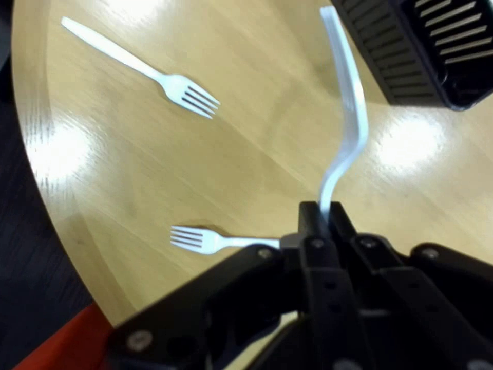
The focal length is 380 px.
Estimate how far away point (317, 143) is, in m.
0.398
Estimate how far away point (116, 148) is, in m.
0.371
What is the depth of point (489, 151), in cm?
42.3
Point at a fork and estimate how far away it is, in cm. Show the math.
Position in the image: (185, 93)
Edge pixels: (62, 19), (215, 110)
Span in pixels = sqrt((215 - 62)^2 + (110 - 19)^2) = 178 px
Real span: about 16.2 cm
Distance = focal length * real span / span in pixels = 380 * 16.2 / 178 = 34.6 cm
